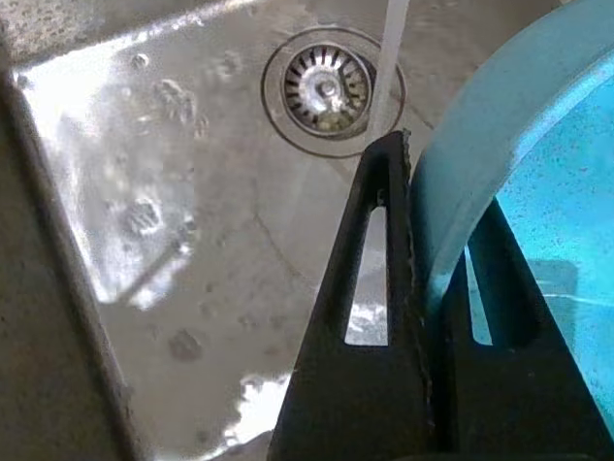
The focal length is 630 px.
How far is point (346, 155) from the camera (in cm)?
49.3
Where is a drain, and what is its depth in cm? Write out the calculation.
Pixel: (316, 72)
Edges: (317, 155), (322, 28)
Size in pixels = √((322 - 317)² + (155 - 28)²) = 127 px
True size ≈ 10.7 cm
Depth = focal length · true size / size in pixels = 630 · 10.7 / 127 = 53.1 cm
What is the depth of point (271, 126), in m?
0.493
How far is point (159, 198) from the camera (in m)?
0.468
